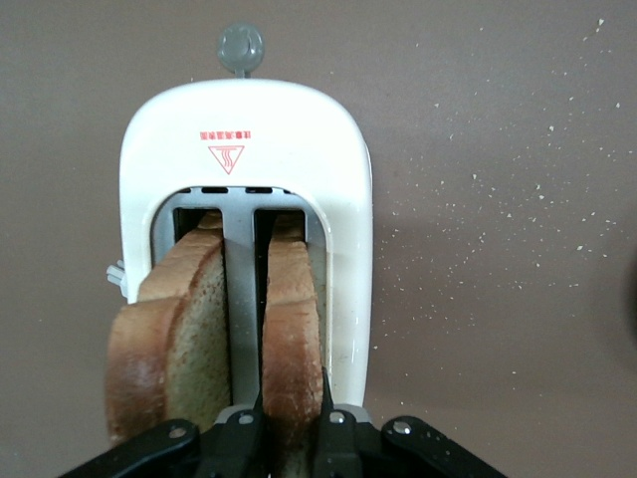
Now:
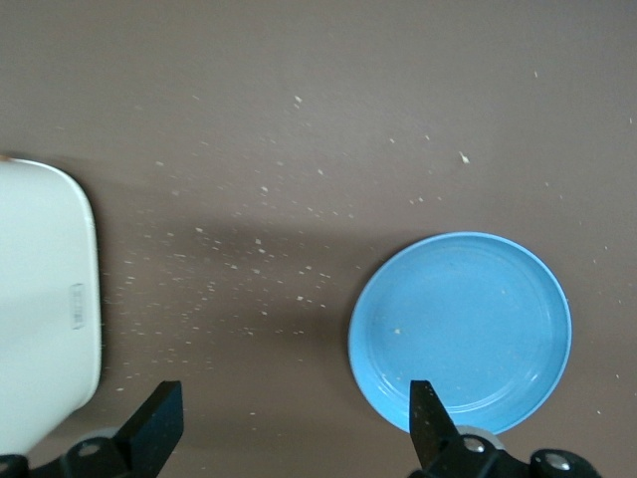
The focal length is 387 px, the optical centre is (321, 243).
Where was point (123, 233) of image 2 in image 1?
[392, 182]
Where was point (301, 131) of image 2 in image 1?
[601, 59]
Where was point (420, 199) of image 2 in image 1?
out of view
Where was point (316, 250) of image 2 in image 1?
[603, 194]
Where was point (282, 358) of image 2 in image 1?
[552, 313]
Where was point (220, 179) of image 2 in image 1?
[502, 119]
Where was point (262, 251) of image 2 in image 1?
[542, 197]
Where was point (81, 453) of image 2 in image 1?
on the gripper
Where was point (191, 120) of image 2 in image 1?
[475, 55]
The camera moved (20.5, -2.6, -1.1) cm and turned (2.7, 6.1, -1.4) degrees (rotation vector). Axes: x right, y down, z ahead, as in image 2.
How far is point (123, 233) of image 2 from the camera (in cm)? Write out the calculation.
Same point in image 1: (392, 182)
Lens distortion: small
Corrected for the turn = (392, 182) rotated by (-2.7, -6.1, 1.4) degrees = (351, 203)
Shift in x = 351 - 123 = 228 px
Pixels from centre = 351 - 321 = 30 px
Depth = (focal length * move right - pixels from centre * move ahead) / shift = (387 * 20.5 - 30 * (-1.1)) / 228 = (7933.5 - (-33)) / 228 = 7966.5 / 228 = 34.9 cm
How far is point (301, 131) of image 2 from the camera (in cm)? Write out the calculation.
Same point in image 1: (601, 59)
Lens distortion: small
Corrected for the turn = (601, 59) rotated by (-2.7, -6.1, 1.4) degrees = (542, 98)
Shift in x = 542 - 301 = 241 px
Pixels from centre = 542 - 321 = 221 px
Depth = (focal length * move right - pixels from centre * move ahead) / shift = (387 * 20.5 - 221 * (-1.1)) / 241 = (7933.5 - (-243.1)) / 241 = 8176.6 / 241 = 33.9 cm
